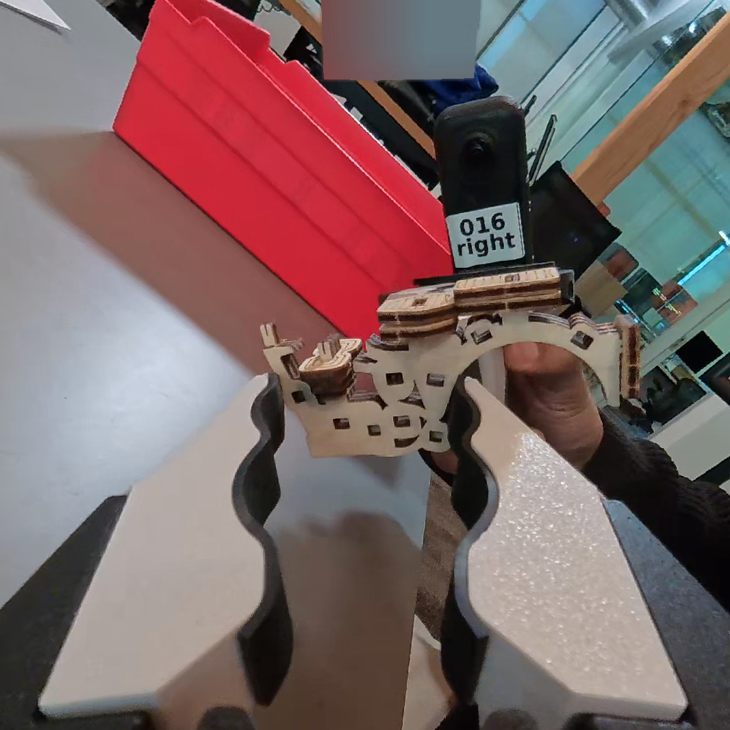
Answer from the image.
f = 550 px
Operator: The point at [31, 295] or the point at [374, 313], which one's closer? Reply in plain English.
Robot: Going with the point at [31, 295].
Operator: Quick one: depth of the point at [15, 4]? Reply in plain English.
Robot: Its depth is about 46.7 cm.
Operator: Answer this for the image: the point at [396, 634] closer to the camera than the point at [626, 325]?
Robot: No.
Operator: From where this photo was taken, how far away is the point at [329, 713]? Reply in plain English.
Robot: I'd say 18.4 cm.
